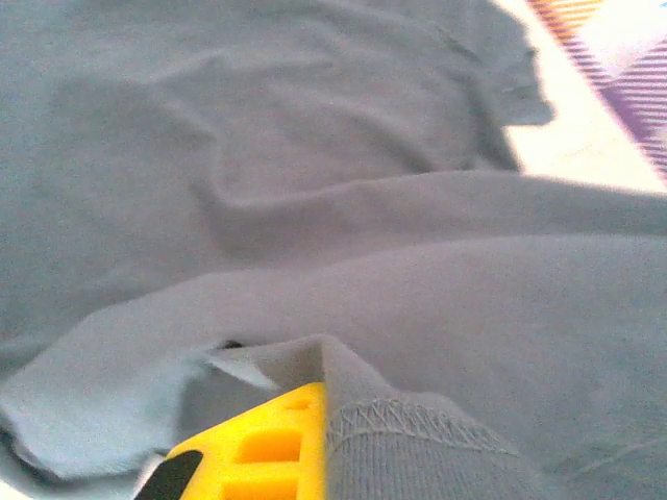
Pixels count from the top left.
distance from camera to the stitched hem at pixel (417,422)?
A) 0.044 m
B) 0.027 m
C) 0.071 m

C)

Quick one: how much further out is the spot at (35,199) than the spot at (139,373)?
A) 0.291 m
B) 0.090 m
C) 0.162 m

B)

So is the spot at (202,203) further from the camera than 0.19 m, would you say?
A) No
B) Yes

B)

camera distance: the spot at (341,38) less than the spot at (316,189)?
A) Yes
B) No

B)

Given 0.9 m, is the spot at (302,73) nearer the camera than that?
A) No
B) Yes

B)

So how far away from us is the spot at (235,91) in this picture?
A) 0.340 m
B) 0.083 m
C) 0.132 m
D) 0.212 m

A)

